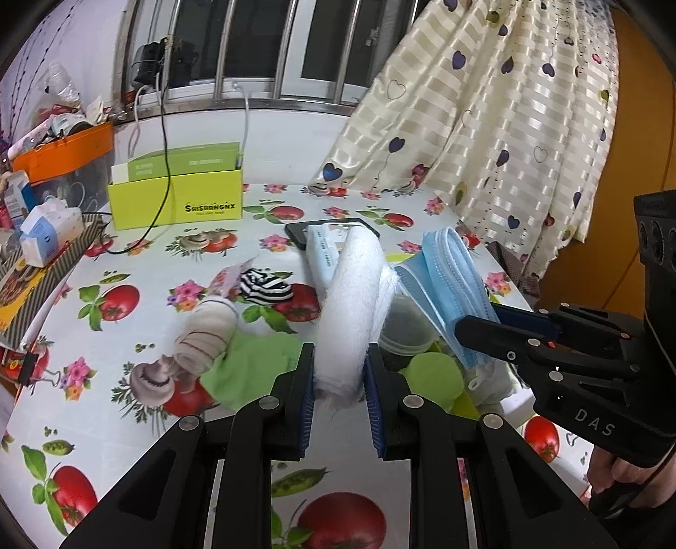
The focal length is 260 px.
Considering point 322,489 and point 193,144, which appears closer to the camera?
point 322,489

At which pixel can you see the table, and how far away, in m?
(137, 250), 0.338 m

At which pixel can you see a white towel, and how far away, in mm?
(352, 297), 119 mm

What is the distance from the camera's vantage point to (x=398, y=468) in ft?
0.576

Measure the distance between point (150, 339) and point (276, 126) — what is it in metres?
0.513

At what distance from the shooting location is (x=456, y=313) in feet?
0.458

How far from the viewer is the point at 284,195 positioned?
0.584 meters

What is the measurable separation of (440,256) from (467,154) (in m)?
0.661

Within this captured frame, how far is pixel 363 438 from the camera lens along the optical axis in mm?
196

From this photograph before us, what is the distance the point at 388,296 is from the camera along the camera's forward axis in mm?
143

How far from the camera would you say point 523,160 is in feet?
2.036

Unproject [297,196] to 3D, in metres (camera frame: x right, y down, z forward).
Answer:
(-0.093, -0.180, 0.588)

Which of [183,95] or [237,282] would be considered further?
[183,95]

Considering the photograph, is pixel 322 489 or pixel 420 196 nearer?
pixel 322 489

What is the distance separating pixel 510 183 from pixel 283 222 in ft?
2.366

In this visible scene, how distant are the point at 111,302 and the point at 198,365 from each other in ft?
0.642

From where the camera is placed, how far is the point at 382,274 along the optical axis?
0.145 metres

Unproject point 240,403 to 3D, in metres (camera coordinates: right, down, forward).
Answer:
(-0.082, 0.108, 0.192)

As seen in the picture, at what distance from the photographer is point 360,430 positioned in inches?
7.96
